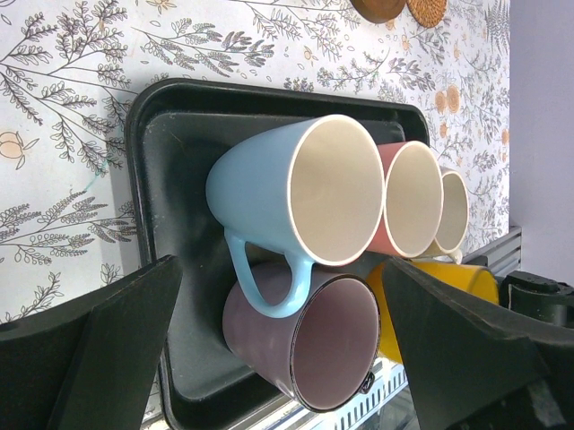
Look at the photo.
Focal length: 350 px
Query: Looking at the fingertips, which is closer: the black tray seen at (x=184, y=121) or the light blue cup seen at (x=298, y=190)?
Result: the light blue cup
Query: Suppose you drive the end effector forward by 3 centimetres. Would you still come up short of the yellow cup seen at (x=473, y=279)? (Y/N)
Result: Y
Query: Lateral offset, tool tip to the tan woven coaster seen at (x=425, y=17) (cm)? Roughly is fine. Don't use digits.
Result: right seventeen centimetres
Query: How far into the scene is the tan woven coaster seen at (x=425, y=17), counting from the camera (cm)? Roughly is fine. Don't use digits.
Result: forty-three centimetres
